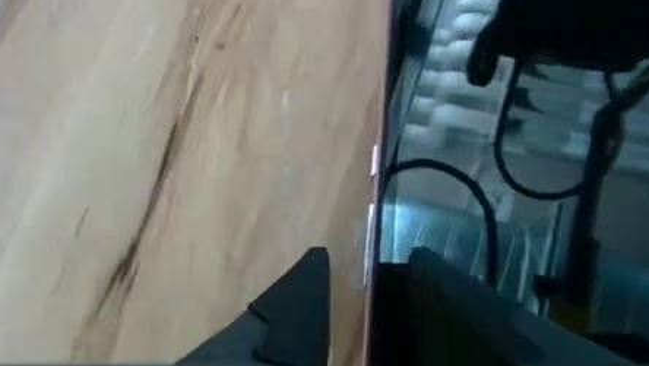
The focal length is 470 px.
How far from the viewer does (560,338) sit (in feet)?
0.212

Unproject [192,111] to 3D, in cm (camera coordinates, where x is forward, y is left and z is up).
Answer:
(12.7, 3.5, 1.9)

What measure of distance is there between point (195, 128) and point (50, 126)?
4.3 cm

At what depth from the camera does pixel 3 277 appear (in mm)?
123

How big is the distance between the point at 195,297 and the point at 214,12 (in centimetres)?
7.8

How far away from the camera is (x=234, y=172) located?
12.0cm

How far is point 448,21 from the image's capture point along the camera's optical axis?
0.122 metres

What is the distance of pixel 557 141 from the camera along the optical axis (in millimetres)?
110

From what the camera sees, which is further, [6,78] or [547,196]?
[6,78]

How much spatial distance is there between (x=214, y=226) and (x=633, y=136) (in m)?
0.101

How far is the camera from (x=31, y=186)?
0.129 meters

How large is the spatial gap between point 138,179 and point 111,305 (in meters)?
0.032

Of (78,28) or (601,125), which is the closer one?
(601,125)

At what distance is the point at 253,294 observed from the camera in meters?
0.112

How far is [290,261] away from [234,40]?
62mm

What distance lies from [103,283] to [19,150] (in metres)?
0.047

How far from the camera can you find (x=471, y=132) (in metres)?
0.113

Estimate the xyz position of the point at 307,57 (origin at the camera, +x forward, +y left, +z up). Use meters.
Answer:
(0.125, 0.004, 0.033)

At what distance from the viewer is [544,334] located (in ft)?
0.215

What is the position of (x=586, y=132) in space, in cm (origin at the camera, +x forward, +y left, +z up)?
(10.9, -6.1, 1.2)

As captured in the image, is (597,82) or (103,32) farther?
(103,32)
